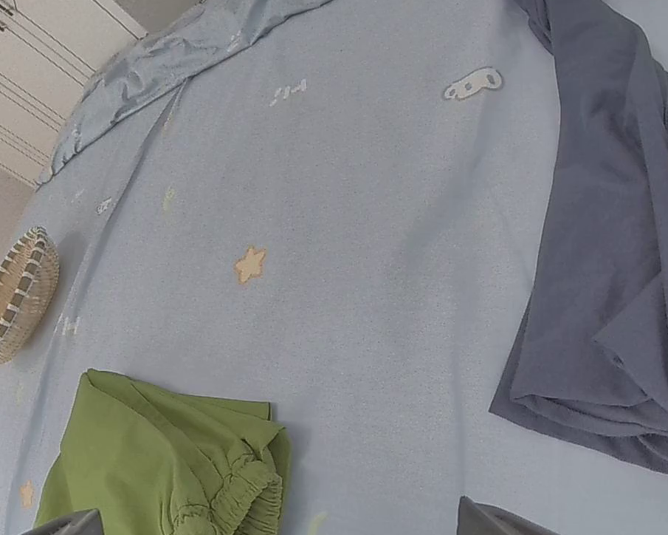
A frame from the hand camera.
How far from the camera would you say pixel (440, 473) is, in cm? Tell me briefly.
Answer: Pixel (440, 473) appears at a camera distance of 18cm.
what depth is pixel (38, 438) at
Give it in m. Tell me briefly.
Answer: The estimated depth of pixel (38, 438) from the camera is 0.38m.
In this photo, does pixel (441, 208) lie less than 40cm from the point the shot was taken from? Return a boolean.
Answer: true
